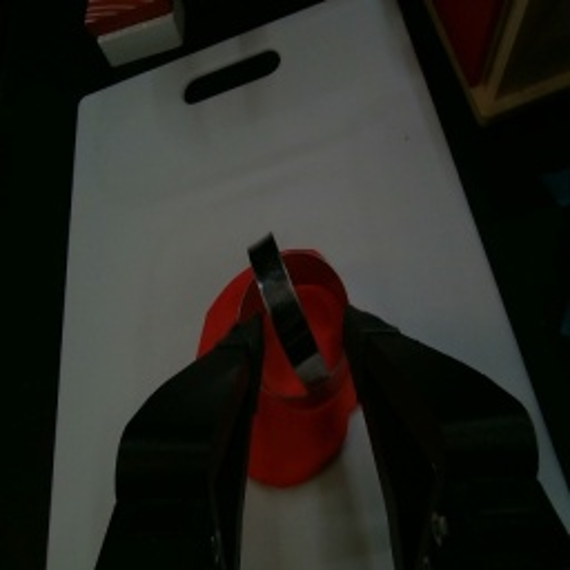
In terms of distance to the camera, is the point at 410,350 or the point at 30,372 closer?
the point at 410,350

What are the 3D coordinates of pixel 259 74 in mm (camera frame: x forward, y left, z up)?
(282, 19, 129)

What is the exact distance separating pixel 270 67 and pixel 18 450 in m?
0.272

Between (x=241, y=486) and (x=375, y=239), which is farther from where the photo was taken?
(x=375, y=239)

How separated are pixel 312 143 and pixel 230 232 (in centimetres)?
7.6

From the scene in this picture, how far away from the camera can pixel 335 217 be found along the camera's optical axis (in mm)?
228

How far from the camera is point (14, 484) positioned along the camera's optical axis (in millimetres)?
215

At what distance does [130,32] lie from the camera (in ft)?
0.999

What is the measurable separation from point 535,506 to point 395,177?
185 millimetres

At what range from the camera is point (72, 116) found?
31.3 centimetres

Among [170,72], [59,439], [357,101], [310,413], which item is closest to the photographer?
[310,413]

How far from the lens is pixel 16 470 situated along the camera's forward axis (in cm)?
21.7

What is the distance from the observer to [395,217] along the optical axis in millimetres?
220

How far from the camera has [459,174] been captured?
0.725 feet

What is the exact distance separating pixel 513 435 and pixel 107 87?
357 millimetres

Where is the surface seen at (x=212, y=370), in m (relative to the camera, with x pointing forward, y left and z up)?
(0.096, 0.019, -0.018)

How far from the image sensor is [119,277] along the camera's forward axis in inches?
9.74

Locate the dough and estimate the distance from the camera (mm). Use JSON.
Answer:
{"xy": [279, 424], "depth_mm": 187}
